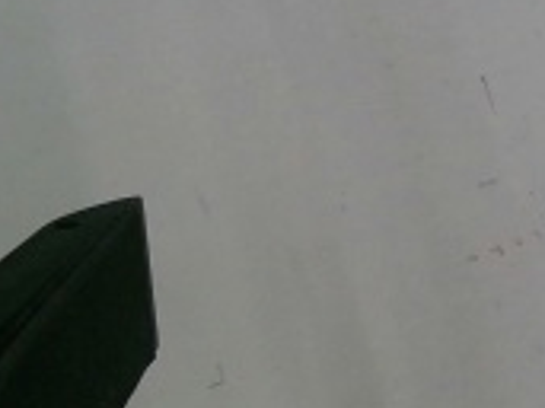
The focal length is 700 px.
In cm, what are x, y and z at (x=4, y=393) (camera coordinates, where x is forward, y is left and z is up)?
(6.7, 2.3, -1.7)

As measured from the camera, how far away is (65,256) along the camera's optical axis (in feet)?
0.271

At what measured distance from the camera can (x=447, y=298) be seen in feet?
0.860

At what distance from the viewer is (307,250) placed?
26.7 centimetres

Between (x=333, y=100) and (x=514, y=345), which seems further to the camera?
(x=333, y=100)

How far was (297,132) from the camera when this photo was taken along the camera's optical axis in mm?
277

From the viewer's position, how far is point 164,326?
0.261 metres

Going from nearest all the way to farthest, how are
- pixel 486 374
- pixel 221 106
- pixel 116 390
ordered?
1. pixel 116 390
2. pixel 486 374
3. pixel 221 106

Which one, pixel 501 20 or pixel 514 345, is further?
pixel 501 20

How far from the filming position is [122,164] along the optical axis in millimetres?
274

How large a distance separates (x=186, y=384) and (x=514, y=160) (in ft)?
0.505

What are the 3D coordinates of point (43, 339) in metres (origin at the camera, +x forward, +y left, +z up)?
(0.073, 0.022, -0.013)

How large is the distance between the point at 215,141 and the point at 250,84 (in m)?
0.027

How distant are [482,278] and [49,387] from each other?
21.7cm

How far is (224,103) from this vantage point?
27.9 cm

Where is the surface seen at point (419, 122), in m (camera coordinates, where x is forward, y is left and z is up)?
(0.278, -0.060, 0.033)

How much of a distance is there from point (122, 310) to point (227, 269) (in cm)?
17.4

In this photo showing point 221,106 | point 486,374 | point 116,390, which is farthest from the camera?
point 221,106

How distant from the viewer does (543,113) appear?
10.98 inches

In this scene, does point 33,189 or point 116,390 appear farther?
point 33,189

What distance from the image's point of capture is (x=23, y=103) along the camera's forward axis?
0.279 m

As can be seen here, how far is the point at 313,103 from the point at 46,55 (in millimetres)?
104
